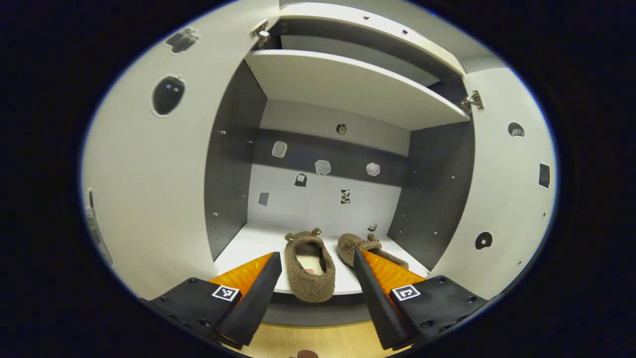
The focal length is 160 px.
Point (232, 134) appears at a camera distance of 26 cm.
Point (372, 248) appears at a camera distance of 28 cm.
Point (338, 268) appears at a camera distance of 30 cm.
Point (253, 81) appears at a camera distance of 26 cm.
Point (330, 139) appears at a camera distance of 45 cm.
